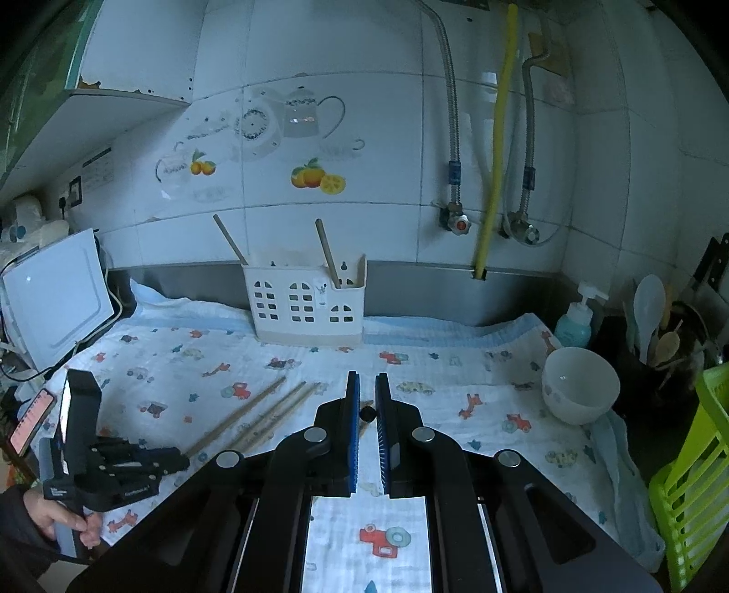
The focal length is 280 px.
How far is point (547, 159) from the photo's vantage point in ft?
1.285

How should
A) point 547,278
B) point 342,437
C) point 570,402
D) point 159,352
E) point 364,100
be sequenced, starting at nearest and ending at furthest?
point 342,437 < point 570,402 < point 364,100 < point 159,352 < point 547,278

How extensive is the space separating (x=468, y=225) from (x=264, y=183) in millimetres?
365

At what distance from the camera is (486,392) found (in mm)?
355

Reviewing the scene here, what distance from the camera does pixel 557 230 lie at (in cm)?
45.5

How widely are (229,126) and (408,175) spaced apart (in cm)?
35.2

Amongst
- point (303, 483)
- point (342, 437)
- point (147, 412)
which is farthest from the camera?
point (147, 412)

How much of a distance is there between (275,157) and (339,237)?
0.641 ft

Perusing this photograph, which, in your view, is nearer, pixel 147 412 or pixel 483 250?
pixel 147 412

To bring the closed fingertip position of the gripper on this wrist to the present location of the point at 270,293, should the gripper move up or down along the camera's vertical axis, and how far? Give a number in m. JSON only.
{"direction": "up", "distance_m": 0.063}

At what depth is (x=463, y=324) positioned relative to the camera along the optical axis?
537 mm

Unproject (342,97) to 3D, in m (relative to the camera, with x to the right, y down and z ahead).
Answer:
(-0.035, -0.365, 0.382)

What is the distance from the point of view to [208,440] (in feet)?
0.905

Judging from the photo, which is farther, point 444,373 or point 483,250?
point 483,250

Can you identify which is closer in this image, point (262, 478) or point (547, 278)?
point (262, 478)

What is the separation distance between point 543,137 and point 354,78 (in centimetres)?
36.4

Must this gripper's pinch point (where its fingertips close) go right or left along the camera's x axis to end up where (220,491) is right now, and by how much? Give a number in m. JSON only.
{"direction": "left", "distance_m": 0.035}

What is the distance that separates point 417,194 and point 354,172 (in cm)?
11.5

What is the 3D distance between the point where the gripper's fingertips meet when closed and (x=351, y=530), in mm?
180

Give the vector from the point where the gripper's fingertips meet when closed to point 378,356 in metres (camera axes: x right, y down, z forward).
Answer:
(0.023, 0.038, 0.312)

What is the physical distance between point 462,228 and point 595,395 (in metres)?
0.326

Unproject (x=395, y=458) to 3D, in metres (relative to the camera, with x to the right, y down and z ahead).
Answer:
(0.010, 0.043, 0.074)

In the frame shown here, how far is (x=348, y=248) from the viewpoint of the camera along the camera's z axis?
0.510 metres

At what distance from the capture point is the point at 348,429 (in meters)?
0.084

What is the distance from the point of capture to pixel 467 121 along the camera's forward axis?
0.386 meters

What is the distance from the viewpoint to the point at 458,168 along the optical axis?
1.297 feet

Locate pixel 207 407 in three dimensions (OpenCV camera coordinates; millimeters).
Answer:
(-213, 133, 324)
